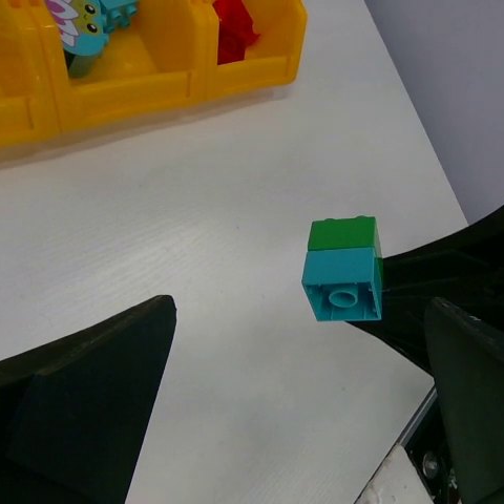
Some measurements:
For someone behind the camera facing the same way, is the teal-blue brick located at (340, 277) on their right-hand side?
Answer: yes
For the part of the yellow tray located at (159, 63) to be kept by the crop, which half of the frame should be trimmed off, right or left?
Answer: right
